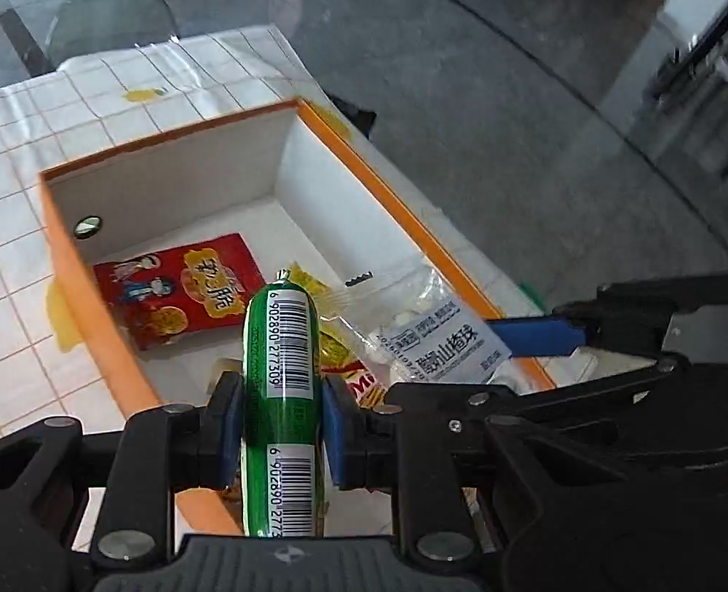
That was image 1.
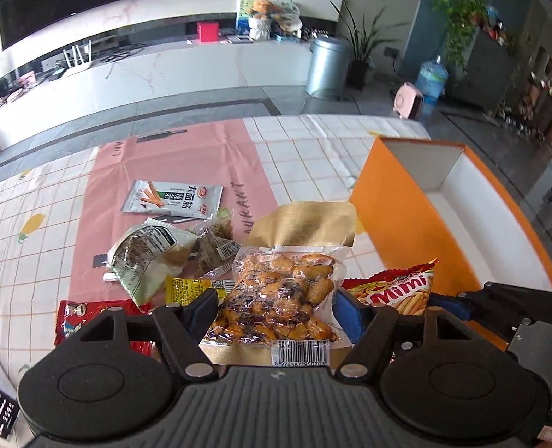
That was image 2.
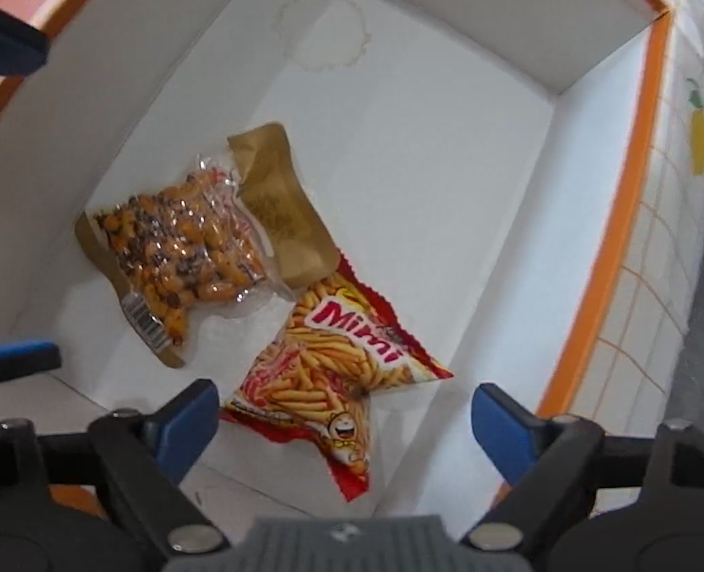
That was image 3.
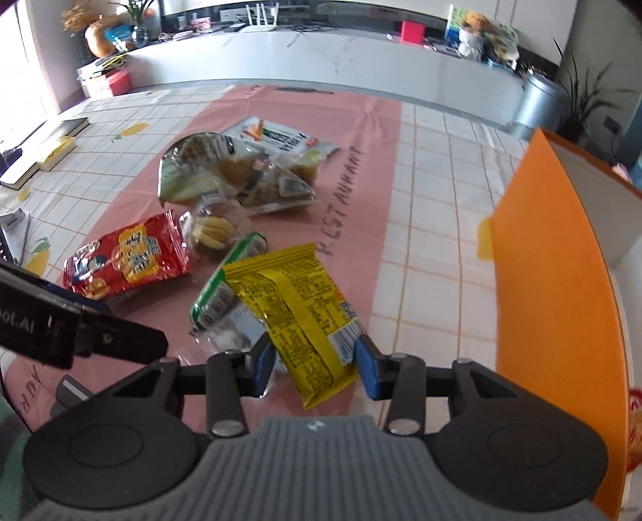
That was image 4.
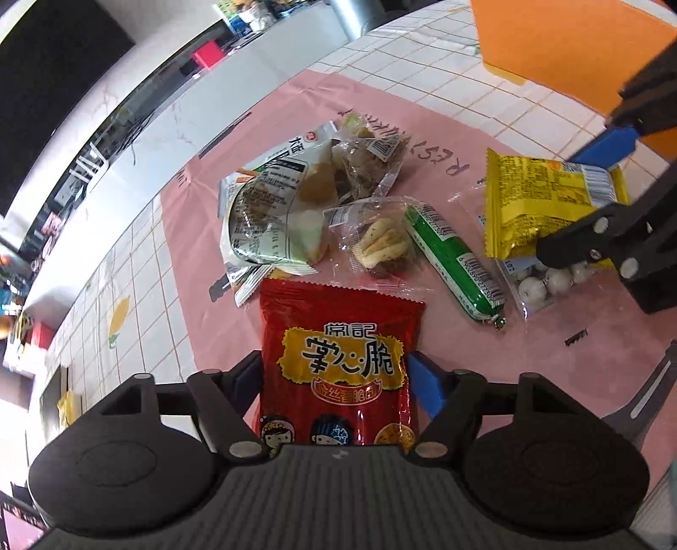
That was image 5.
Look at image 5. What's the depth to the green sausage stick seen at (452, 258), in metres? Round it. 0.16
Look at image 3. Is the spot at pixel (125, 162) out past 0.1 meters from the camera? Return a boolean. true
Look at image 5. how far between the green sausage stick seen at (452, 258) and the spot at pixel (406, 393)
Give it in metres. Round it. 0.07
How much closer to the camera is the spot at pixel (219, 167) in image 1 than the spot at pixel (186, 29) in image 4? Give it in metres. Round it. 1.07
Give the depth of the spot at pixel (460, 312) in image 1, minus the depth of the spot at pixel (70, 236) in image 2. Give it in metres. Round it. -0.08
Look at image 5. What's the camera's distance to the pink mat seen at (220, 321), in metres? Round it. 0.24
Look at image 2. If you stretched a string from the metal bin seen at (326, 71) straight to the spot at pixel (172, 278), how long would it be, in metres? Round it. 1.59
